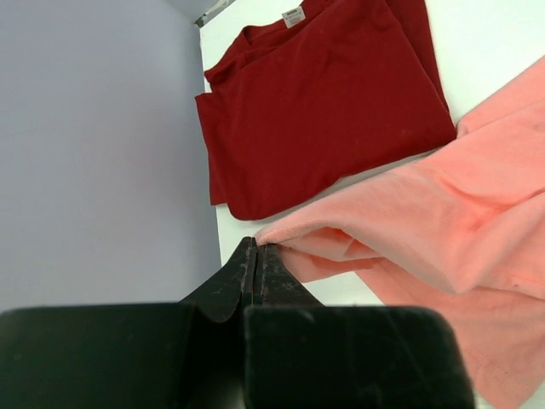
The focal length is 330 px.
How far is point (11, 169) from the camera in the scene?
288 mm

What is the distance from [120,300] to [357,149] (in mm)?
279

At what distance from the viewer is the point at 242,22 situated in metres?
0.48

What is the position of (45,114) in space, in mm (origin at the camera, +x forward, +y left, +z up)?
(324, 226, 93)

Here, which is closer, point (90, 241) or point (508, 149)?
point (508, 149)

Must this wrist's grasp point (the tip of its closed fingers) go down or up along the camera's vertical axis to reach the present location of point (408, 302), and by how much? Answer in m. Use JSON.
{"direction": "down", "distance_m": 0.064}

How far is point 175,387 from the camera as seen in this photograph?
0.04 m

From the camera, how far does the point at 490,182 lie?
25.0cm

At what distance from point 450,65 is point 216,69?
0.29 m

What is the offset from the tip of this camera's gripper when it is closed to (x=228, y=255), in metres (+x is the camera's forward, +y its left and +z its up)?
(0.271, 0.052, -0.041)

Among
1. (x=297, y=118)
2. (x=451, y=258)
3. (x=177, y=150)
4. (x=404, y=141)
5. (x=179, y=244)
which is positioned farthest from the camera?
(x=177, y=150)

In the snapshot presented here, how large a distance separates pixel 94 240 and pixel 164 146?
163 millimetres

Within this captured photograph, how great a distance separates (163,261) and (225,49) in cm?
31.9

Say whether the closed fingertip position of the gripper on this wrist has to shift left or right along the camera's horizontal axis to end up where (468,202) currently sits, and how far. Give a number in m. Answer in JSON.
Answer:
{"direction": "right", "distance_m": 0.154}

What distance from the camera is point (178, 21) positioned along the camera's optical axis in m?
0.54

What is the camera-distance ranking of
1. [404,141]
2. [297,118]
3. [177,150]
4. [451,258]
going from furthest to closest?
[177,150]
[297,118]
[404,141]
[451,258]

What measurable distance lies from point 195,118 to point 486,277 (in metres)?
0.43

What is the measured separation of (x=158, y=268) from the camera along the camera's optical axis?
385 mm

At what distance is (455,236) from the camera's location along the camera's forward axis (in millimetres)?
245

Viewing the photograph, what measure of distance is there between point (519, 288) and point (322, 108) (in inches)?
9.26

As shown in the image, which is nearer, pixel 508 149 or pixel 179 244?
pixel 508 149

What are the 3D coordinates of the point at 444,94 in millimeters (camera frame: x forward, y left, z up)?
(305, -157, 106)

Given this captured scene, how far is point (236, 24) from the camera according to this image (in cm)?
48.9

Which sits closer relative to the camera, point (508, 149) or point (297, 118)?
point (508, 149)

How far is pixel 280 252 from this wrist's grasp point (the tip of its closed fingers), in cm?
1.0

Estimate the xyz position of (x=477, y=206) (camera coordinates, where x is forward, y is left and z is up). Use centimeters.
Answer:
(25.1, -15.4, 0.2)

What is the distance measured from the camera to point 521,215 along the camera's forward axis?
226mm
